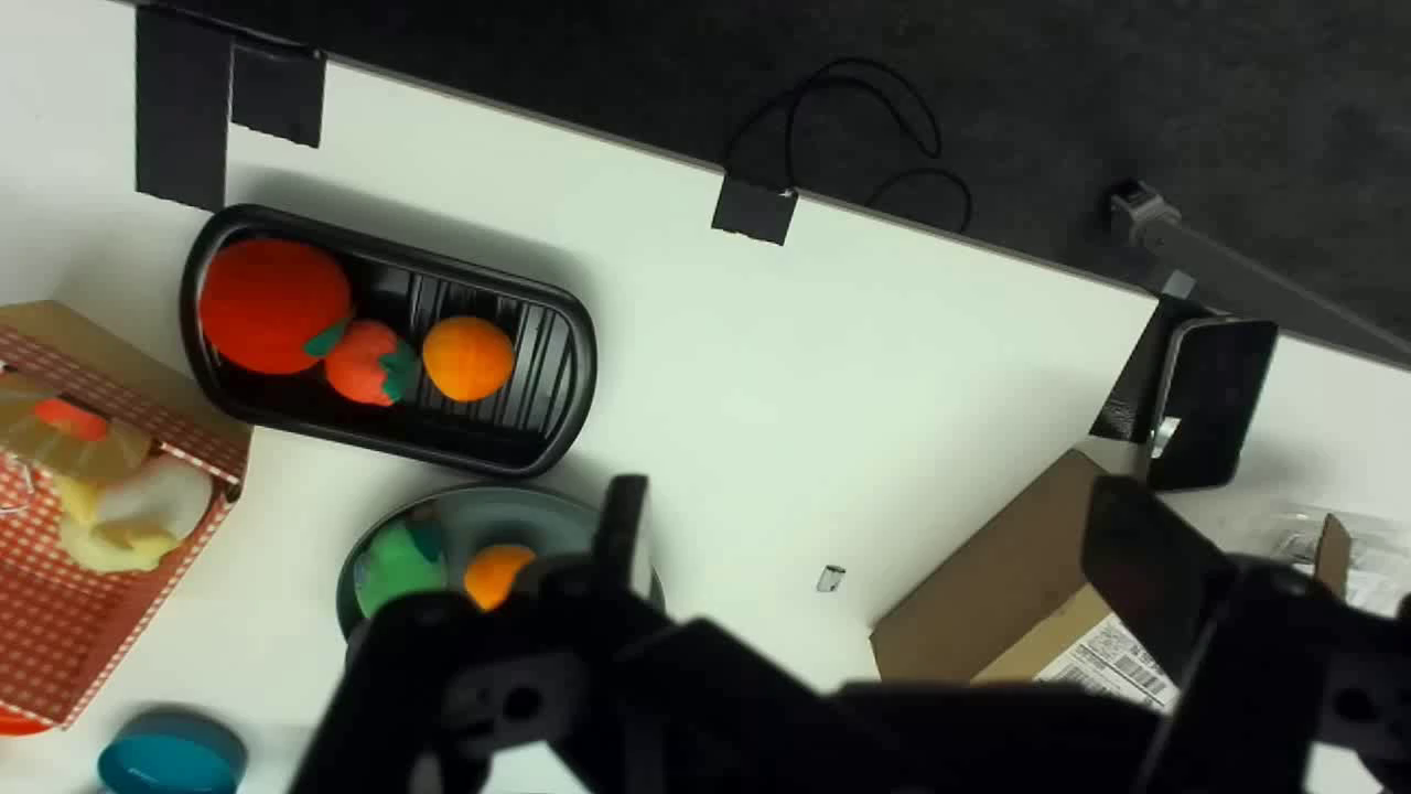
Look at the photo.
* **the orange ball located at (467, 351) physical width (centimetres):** 5.7
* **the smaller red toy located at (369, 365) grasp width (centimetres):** 5.0
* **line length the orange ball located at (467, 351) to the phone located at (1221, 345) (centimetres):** 53.3
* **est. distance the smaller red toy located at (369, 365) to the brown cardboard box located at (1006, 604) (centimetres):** 48.3
